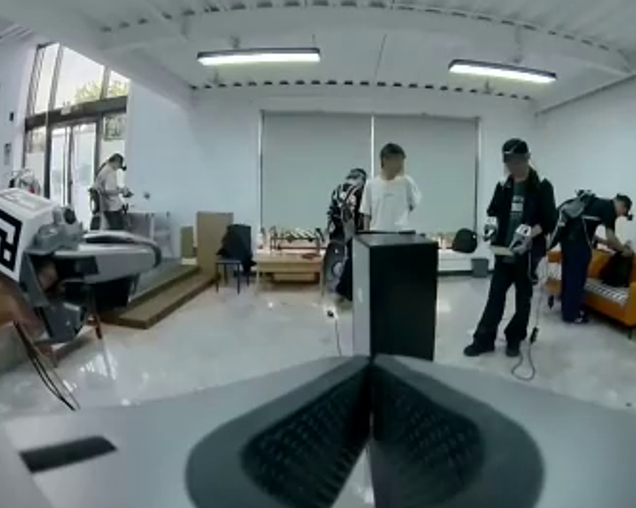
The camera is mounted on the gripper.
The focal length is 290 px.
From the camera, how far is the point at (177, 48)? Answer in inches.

Depth: 103.3 in.

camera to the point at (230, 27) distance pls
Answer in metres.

Its depth is about 1.984 m.

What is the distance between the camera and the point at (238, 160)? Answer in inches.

It's 162.3 in away.

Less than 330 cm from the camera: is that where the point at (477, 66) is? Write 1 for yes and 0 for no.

1

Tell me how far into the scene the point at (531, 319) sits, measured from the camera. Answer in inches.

It's about 93.2 in away.

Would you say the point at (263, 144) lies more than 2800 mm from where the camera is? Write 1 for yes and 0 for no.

1

